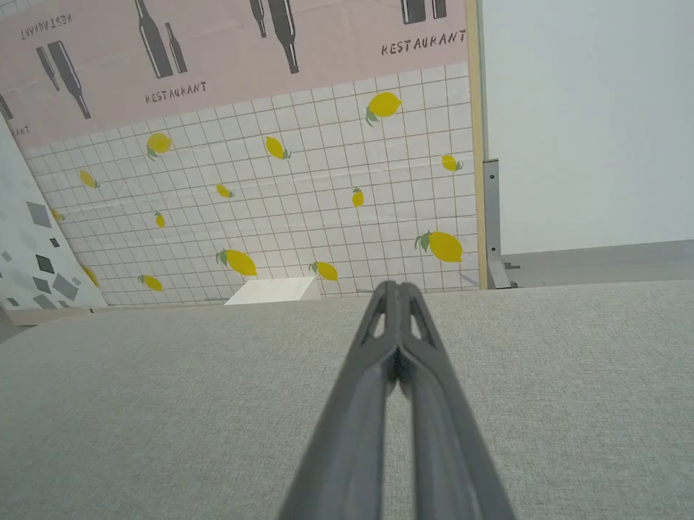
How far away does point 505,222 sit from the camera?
1.015 metres

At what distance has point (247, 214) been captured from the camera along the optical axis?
3.293 feet

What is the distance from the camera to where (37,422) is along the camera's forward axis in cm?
35.4

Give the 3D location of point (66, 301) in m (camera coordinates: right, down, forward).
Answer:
(-1.012, 0.151, 1.373)

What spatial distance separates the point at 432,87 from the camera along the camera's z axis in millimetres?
744

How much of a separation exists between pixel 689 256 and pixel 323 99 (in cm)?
110.5

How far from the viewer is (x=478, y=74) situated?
2.330ft

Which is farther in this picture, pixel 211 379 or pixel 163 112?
pixel 163 112

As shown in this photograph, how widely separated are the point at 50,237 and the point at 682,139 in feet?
6.143

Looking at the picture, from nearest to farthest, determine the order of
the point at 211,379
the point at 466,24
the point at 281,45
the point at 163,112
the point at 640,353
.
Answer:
the point at 640,353 → the point at 211,379 → the point at 466,24 → the point at 281,45 → the point at 163,112

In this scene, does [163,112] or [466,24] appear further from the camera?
[163,112]

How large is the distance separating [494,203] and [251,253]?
0.708 m

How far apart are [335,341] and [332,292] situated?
676 millimetres

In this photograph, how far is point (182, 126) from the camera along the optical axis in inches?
36.67

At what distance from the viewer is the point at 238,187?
97.3cm

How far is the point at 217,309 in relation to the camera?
51.7 centimetres

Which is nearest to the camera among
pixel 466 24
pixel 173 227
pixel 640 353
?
pixel 640 353

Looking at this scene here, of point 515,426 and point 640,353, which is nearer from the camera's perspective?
point 515,426

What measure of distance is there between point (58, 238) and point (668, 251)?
1880 millimetres

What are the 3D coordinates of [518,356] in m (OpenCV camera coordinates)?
(0.147, 0.083, 0.292)

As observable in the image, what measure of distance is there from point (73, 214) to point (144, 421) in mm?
1103

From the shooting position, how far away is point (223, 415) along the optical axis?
0.306 m

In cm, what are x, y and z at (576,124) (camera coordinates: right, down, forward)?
(59.3, -35.1, 85.5)
